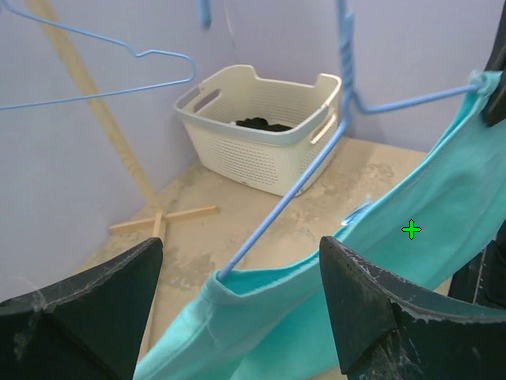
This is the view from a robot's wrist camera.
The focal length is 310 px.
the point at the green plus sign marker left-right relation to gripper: right
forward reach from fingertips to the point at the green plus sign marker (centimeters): 6.5
